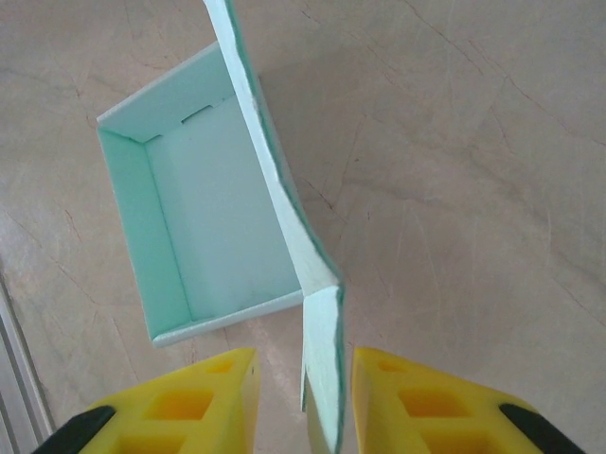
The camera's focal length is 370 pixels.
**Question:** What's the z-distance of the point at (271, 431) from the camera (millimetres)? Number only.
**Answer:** 230

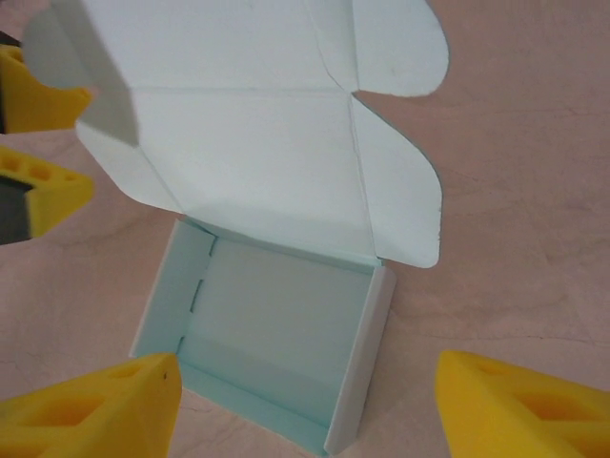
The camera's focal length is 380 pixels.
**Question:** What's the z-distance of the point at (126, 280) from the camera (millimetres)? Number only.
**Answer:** 329

